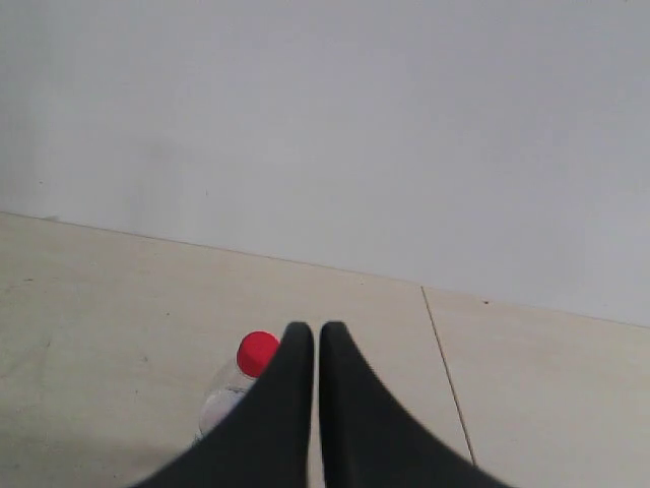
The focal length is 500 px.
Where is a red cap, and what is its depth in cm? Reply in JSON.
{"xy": [258, 348], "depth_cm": 38.1}
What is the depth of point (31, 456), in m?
0.49
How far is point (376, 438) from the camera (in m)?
0.07
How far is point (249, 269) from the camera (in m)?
0.78
